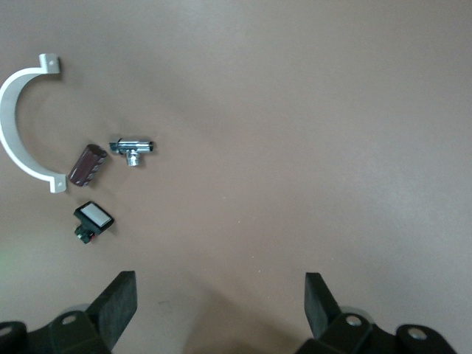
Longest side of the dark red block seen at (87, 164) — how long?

2.6 inches

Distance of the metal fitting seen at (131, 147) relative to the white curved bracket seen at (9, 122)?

8.0 inches

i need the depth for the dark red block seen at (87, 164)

16.1 inches

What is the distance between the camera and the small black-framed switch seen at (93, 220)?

16.7 inches

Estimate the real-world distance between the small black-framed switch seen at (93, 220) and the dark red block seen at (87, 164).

3.3 inches

